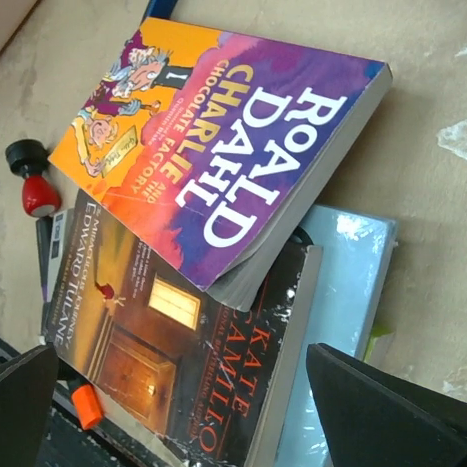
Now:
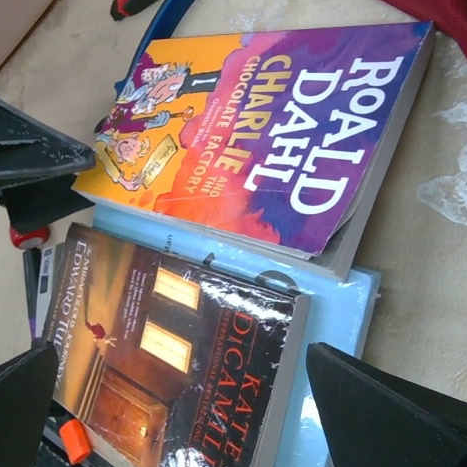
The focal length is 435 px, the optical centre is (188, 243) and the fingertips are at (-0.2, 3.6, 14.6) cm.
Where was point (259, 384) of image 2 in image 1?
[268, 338]
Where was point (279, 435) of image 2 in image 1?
[289, 390]
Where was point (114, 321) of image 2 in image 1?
[123, 281]
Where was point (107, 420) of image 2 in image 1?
[115, 379]
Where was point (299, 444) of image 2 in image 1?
[310, 400]
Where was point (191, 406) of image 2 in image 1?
[199, 363]
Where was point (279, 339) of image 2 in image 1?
[289, 292]
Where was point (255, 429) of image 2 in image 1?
[264, 383]
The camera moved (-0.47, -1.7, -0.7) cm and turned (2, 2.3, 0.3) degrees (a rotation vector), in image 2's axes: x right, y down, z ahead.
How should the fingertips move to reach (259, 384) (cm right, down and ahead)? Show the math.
Match in image 1: (268, 338)
Lens distortion: small
Without the rotation = (268, 338) rotated by (-2, -2.3, -0.3) degrees = (251, 353)
Disparity in y = 353 - 384 = -31 px
Pixels from centre = 353 - 243 = 110 px
Depth = (focal length · move down - pixels from centre · move ahead) / disparity = (435 · (-1.7) - 110 · (-0.7)) / (-31) = (-739.5 - (-77)) / (-31) = -662.5 / (-31) = 21.4 cm
Right of the camera = (x - centre x) · depth / focal length = (259 - 188) · 21.4 / 435 = 3.5 cm
Down from the camera = (y - centre y) · depth / focal length = (384 - 243) · 21.4 / 435 = 6.9 cm
Offset = (right, down, depth) - fingertips = (3.5, 6.9, 21.4) - (-0.2, 3.6, 14.6) = (3.7, 3.3, 6.8) cm
Would the fingertips close on that exact spot? no
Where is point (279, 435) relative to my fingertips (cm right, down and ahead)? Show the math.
Match in image 1: (289, 390)
Lens distortion: small
Without the rotation = (289, 390) rotated by (-2, -2.3, -0.3) degrees = (273, 405)
Disparity in y = 405 - 435 = -30 px
Pixels from centre = 405 - 243 = 162 px
Depth = (focal length · move down - pixels from centre · move ahead) / disparity = (435 · (-1.7) - 162 · (-0.7)) / (-30) = (-739.5 - (-113.4)) / (-30) = -626.1 / (-30) = 20.9 cm
Right of the camera = (x - centre x) · depth / focal length = (279 - 188) · 20.9 / 435 = 4.4 cm
Down from the camera = (y - centre y) · depth / focal length = (435 - 243) · 20.9 / 435 = 9.2 cm
Offset = (right, down, depth) - fingertips = (4.4, 9.2, 20.9) - (-0.2, 3.6, 14.6) = (4.6, 5.6, 6.3) cm
Would the fingertips close on that exact spot? no
